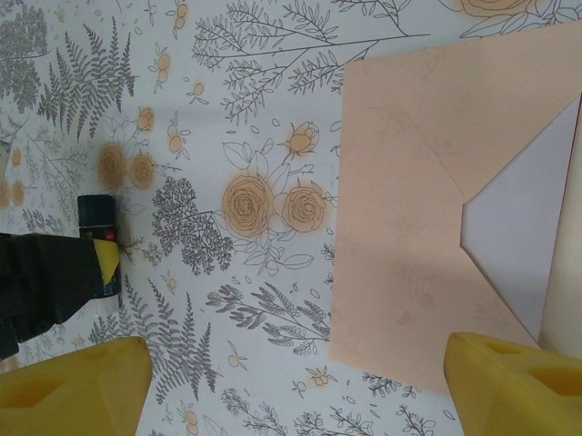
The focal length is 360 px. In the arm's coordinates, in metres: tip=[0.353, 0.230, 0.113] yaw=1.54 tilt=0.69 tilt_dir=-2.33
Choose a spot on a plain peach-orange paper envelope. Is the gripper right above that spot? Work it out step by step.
Plain peach-orange paper envelope: at (409, 181)
Going straight down, the gripper lands at: (398, 288)
Offset right in the picture ≈ 0.006 m
Offset up in the picture ≈ 0.053 m
Picture right, in the arm's axes = (cos(yaw), sin(yaw)) = (cos(1.54), sin(1.54)) = (0.031, 1.000)
Picture up, in the arm's axes = (-sin(yaw), cos(yaw)) = (-1.000, 0.031)
Move = offset right * picture right + offset up * picture up = 0.006 * (0.031, 1.000) + 0.053 * (-1.000, 0.031) = (-0.053, 0.008) m
Target = tip + move = (0.353, 0.230) + (-0.053, 0.008) = (0.300, 0.238) m
Distance to move = sqrt((-0.053)^2 + 0.008^2) = 0.054 m
Lined up (within 0.02 m)? 0.054 >= 0.02, so no
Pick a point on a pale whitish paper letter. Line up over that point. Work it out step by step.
Pale whitish paper letter: at (518, 227)
Going straight down, the gripper lands at: (398, 288)
Offset right in the picture ≈ 0.051 m
Offset up in the picture ≈ 0.031 m
Picture right, in the arm's axes = (cos(yaw), sin(yaw)) = (cos(1.54), sin(1.54)) = (0.031, 1.000)
Picture up, in the arm's axes = (-sin(yaw), cos(yaw)) = (-1.000, 0.031)
Move = offset right * picture right + offset up * picture up = 0.051 * (0.031, 1.000) + 0.031 * (-1.000, 0.031) = (-0.029, 0.052) m
Target = tip + move = (0.353, 0.230) + (-0.029, 0.052) = (0.324, 0.282) m
Distance to move = sqrt((-0.029)^2 + 0.052^2) = 0.060 m
Lined up already (within 0.02 m)? 0.060 >= 0.02, so no
